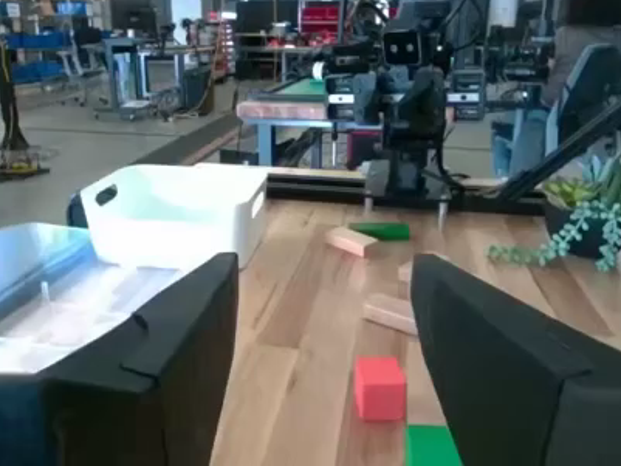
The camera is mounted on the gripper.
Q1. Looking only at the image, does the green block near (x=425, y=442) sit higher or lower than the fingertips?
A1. Lower.

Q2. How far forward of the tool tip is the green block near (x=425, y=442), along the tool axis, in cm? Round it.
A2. Roughly 13 cm.

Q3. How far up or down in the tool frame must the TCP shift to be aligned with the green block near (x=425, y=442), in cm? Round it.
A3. 19 cm down.

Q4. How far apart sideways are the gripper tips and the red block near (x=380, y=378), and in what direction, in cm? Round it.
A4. 5 cm right.

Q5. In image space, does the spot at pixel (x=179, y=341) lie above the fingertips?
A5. No.

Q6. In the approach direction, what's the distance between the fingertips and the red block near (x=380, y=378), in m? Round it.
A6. Roughly 0.18 m.

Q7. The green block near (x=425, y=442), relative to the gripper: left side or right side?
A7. Right.

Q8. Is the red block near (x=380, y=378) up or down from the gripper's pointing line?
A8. Down.

